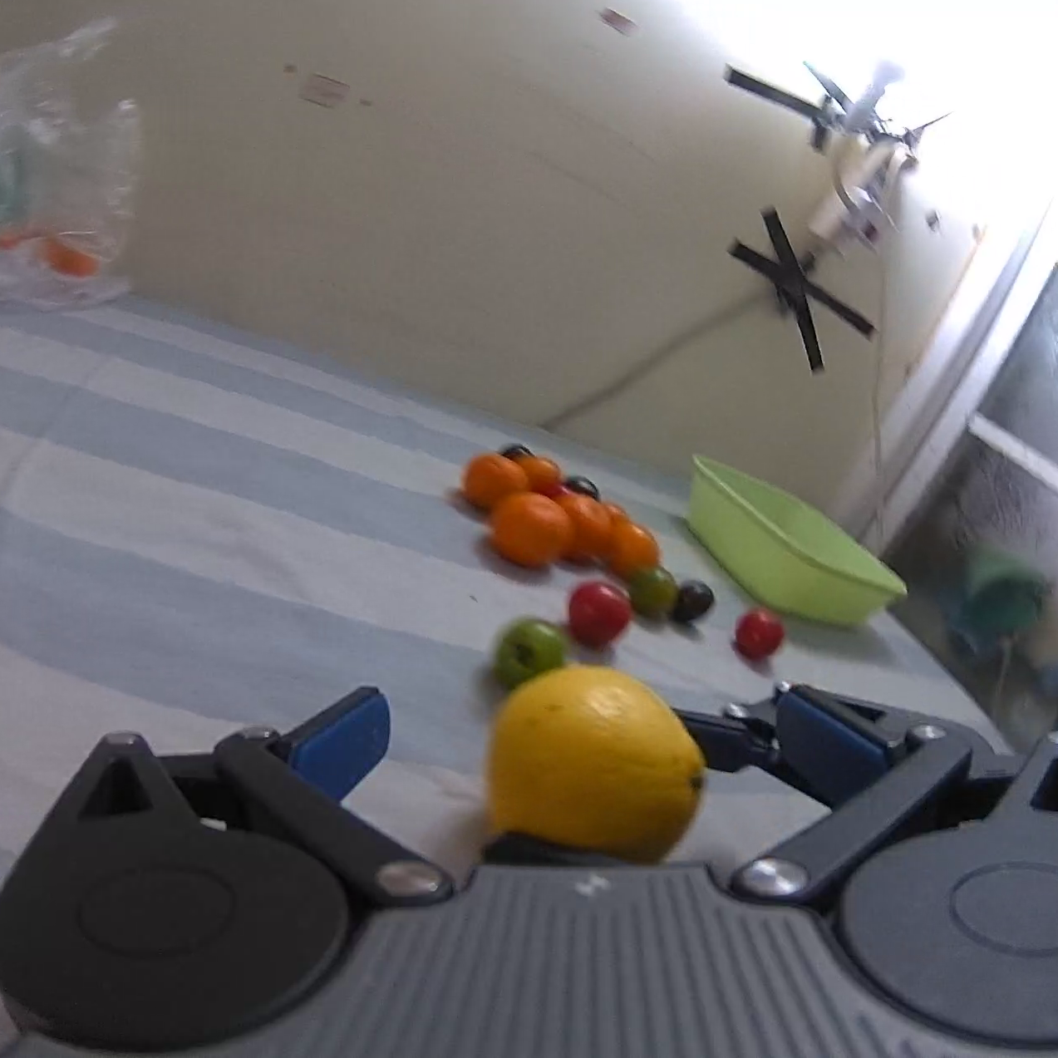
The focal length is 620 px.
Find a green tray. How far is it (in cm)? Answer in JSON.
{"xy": [784, 543], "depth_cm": 40.4}
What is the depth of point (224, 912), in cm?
4.7
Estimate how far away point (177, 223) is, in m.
0.380
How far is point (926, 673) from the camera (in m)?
0.492
